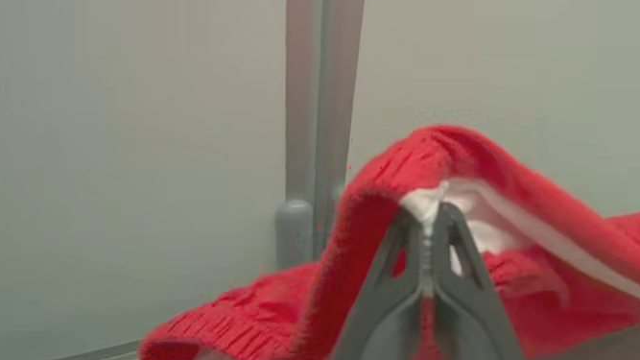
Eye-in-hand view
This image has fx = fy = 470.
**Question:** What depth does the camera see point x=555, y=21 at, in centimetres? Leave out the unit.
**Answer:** 48.0

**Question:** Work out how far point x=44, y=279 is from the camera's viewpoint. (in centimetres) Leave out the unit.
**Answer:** 47.6

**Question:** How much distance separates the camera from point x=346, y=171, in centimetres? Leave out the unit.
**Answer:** 50.7

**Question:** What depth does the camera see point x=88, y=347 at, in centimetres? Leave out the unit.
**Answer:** 52.4

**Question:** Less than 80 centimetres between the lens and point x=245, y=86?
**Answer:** yes

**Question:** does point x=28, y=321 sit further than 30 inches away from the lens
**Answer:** no

